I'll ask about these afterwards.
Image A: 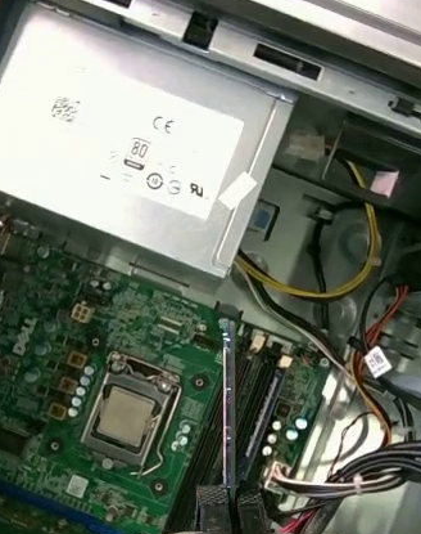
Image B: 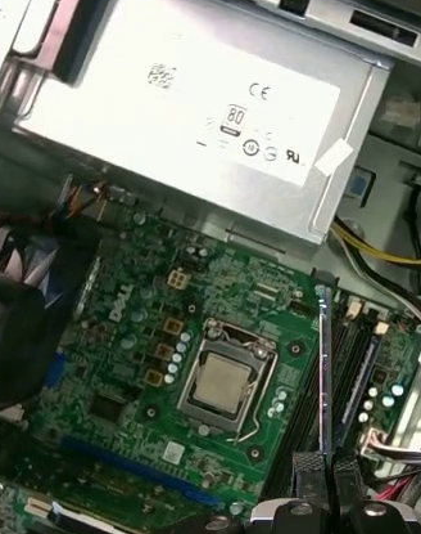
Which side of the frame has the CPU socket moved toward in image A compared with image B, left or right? left
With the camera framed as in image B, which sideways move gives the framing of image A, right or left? right
